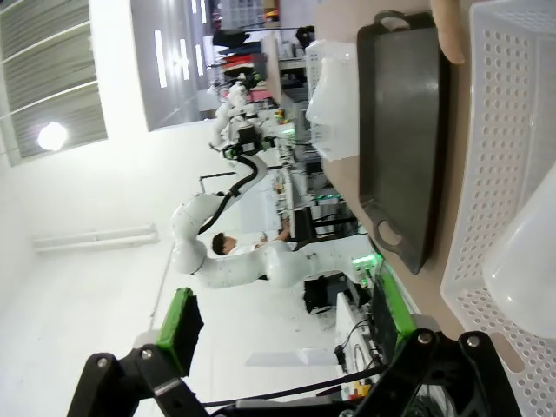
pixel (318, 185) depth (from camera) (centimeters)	310.8
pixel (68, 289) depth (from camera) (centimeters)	348.5
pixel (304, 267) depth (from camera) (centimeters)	101.8
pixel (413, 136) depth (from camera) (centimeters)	45.7
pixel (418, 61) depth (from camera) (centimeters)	39.2
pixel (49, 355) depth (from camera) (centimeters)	253.6
